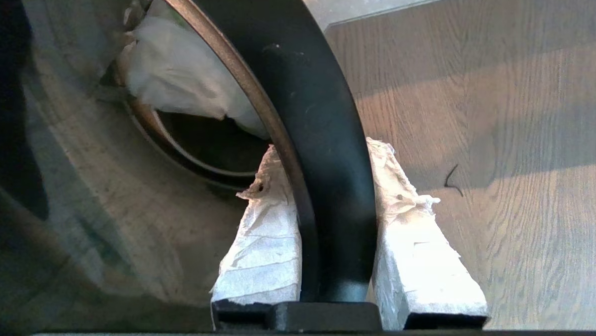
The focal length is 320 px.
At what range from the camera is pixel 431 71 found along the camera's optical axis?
594 mm

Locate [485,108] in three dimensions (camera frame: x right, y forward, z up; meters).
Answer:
(0.358, 0.607, 0.113)

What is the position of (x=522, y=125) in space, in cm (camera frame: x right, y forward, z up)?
(43.2, 60.9, 8.1)

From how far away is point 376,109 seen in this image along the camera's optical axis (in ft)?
2.038

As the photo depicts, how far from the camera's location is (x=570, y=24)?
1.786 feet

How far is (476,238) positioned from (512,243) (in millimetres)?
73

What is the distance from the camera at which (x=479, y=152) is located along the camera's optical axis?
63.1 centimetres

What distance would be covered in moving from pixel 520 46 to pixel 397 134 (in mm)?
260

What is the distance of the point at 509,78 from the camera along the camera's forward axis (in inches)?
23.05

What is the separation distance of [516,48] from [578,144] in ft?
0.747

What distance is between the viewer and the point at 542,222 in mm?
642

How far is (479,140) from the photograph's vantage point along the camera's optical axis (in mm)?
625

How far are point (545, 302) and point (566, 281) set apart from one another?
0.064 metres

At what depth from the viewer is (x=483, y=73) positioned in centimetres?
58.8

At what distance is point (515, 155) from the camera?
62.6 cm

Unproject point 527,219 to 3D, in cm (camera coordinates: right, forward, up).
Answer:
(46.8, 64.6, -10.5)

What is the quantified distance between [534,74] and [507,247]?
0.350 m

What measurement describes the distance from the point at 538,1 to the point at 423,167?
338 millimetres
